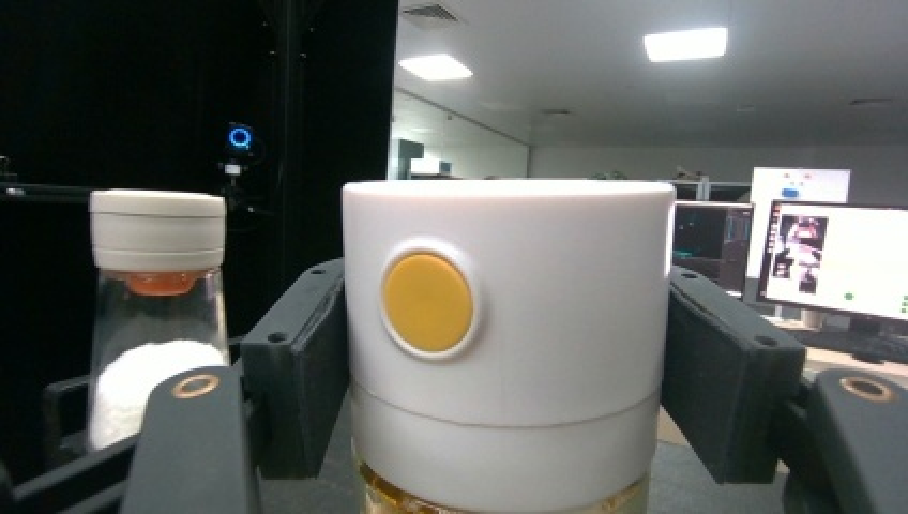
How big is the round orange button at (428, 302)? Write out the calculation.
Physical size ≈ 1.5 cm
Opposite edges: (428, 253), (428, 352)
Size in pixels = 352 − 253 = 99 px
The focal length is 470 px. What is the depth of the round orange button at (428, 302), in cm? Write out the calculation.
Distance = focal length × physical size / size in pixels = 470 × 1.5 / 99 = 7.1 cm
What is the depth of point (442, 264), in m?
0.06
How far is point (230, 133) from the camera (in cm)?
129.5
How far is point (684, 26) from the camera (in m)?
3.21
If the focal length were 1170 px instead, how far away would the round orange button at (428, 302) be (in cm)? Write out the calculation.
Distance = focal length × physical size / size in pixels = 1170 × 1.5 / 99 = 17.7 cm
